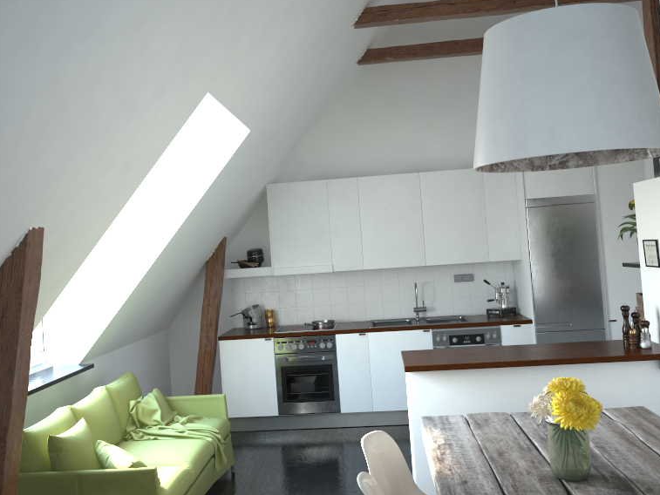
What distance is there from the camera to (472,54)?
7604mm

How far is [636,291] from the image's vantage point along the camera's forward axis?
7.13m

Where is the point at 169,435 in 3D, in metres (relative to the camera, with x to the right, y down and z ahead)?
(-1.13, 1.32, 5.42)

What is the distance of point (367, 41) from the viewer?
7.36 metres

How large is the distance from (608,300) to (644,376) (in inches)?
92.2

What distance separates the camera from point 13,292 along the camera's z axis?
3254 millimetres

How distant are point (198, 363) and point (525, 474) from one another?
4927mm

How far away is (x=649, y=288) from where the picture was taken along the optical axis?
5341 millimetres

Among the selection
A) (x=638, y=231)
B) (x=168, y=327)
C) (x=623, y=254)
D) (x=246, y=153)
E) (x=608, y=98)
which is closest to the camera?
(x=608, y=98)

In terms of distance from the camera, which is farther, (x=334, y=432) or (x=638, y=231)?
(x=334, y=432)

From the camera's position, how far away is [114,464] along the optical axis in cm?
417

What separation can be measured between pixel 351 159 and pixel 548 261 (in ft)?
7.31

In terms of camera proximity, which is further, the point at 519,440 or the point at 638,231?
the point at 638,231

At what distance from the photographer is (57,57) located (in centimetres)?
254

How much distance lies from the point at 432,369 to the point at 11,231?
2780mm

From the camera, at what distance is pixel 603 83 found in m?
2.59

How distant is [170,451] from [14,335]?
1.99 m

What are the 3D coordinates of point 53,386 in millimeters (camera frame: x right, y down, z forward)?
(-1890, 952, 5233)

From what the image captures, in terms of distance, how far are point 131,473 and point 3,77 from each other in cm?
241

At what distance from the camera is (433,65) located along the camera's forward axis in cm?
797

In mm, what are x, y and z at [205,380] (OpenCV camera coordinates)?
(-1211, 1289, 7501)

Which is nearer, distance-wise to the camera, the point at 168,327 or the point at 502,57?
the point at 502,57

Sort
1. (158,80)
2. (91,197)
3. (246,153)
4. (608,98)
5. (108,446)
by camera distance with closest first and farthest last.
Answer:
(608,98) < (158,80) < (91,197) < (108,446) < (246,153)
